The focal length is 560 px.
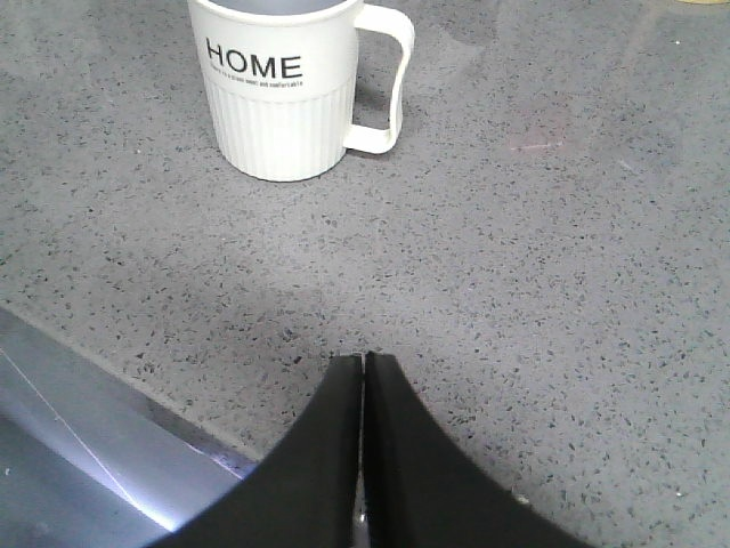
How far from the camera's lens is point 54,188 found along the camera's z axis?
299 millimetres

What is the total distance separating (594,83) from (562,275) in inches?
7.09

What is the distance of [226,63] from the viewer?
258 mm

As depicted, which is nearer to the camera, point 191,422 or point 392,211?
point 191,422

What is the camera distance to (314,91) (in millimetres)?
270

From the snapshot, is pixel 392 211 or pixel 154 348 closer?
pixel 154 348

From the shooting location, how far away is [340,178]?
317mm

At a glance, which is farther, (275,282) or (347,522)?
(275,282)

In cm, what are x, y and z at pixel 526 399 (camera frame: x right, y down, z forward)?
(7.0, 5.9, 23.9)

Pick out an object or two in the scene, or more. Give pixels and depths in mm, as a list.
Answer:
- cup (280, 93): 265 mm

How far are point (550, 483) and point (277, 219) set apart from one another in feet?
0.580

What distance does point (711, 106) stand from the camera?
1.266 feet

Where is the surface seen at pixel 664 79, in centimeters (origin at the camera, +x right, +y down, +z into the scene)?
(21.5, -12.8, 40.2)

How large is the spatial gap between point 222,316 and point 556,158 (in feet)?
0.715

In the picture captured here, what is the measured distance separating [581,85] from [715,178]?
107mm

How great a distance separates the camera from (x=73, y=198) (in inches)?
11.66

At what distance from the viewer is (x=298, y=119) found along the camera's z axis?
0.279 metres

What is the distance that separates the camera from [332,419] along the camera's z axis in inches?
3.39
